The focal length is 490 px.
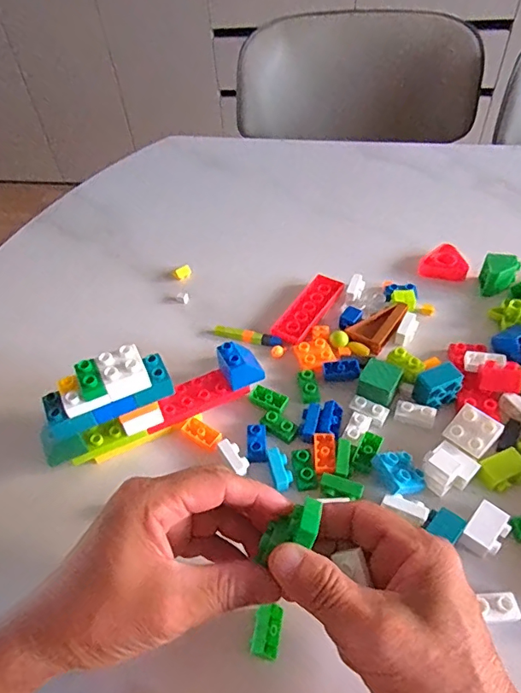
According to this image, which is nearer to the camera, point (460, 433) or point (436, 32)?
point (460, 433)

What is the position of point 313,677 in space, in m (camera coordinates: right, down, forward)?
(0.033, 0.207, 0.292)

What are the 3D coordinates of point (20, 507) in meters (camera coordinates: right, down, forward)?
(-0.191, 0.128, 0.373)

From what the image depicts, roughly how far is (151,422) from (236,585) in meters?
0.181

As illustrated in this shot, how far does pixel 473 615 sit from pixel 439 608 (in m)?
0.018

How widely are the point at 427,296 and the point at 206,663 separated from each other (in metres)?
0.393

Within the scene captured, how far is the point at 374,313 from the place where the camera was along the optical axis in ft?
1.599

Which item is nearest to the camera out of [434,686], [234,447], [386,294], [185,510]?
[434,686]

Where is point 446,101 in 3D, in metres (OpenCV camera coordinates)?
(0.382, -0.502, 1.044)

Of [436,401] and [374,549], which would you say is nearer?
[374,549]

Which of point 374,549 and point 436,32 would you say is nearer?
point 374,549

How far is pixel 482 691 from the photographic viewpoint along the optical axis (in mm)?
196

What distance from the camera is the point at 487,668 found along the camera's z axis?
204mm

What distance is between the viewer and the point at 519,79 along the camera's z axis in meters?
0.938

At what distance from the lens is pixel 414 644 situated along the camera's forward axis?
20.3 centimetres

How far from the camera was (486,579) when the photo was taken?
0.320 meters

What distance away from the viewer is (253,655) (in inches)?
11.66

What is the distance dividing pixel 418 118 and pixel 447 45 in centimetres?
13.3

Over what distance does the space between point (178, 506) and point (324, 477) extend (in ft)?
0.495

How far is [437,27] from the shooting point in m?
0.972

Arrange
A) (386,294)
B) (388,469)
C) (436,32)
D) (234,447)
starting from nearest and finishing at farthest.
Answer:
(388,469), (234,447), (386,294), (436,32)

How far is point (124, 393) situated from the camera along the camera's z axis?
357 millimetres

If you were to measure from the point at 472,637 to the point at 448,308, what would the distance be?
35.2 cm
